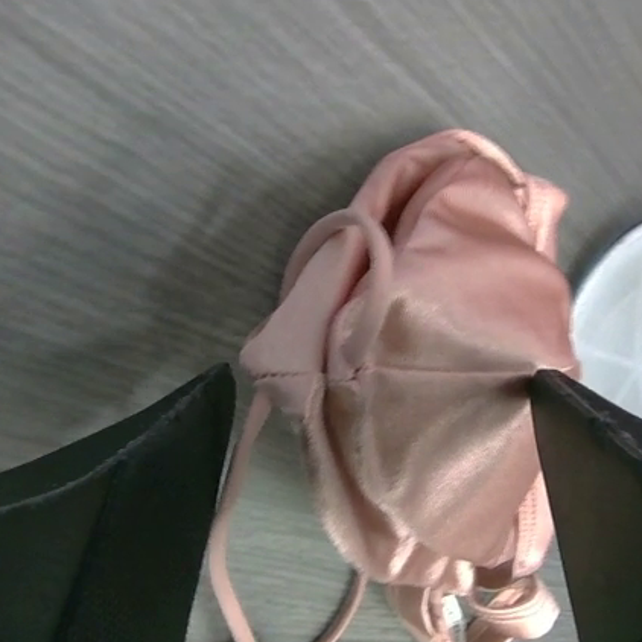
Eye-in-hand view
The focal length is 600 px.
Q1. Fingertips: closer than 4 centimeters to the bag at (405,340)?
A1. Yes

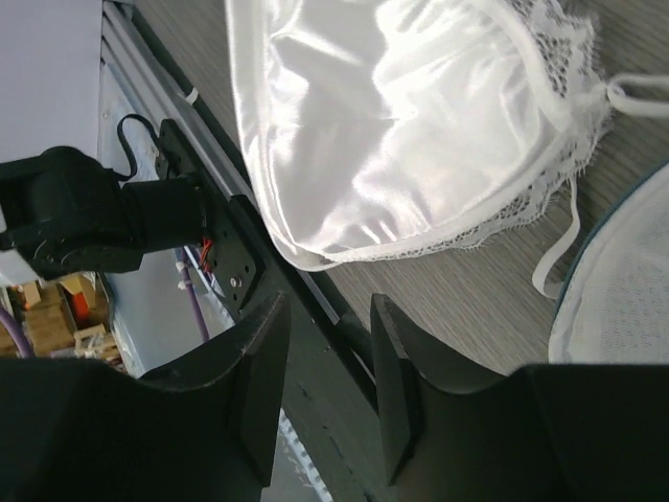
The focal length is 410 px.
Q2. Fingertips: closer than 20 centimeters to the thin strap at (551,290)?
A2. Yes

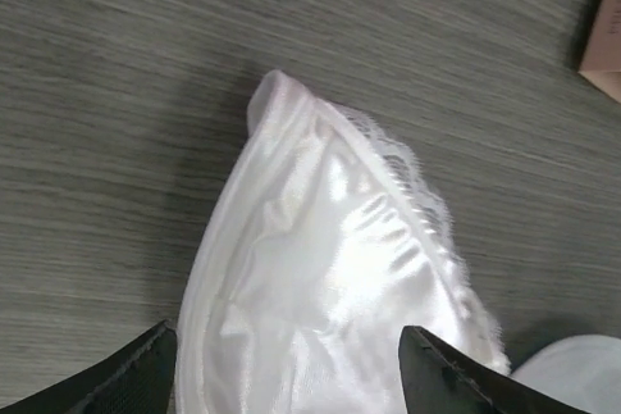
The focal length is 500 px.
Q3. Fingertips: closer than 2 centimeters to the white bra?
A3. No

